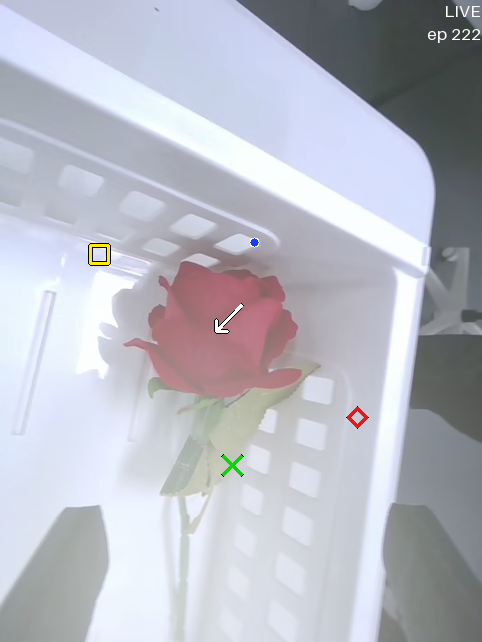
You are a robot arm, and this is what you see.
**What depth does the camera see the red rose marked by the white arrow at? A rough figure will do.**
about 193 millimeters

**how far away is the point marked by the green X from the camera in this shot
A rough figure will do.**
about 226 millimeters

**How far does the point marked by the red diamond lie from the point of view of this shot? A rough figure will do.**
about 196 millimeters

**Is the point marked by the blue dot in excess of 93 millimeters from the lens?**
yep

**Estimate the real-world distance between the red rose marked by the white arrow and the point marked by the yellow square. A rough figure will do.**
about 80 millimeters

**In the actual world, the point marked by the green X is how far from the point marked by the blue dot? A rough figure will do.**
about 127 millimeters

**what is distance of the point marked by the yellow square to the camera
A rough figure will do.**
about 214 millimeters

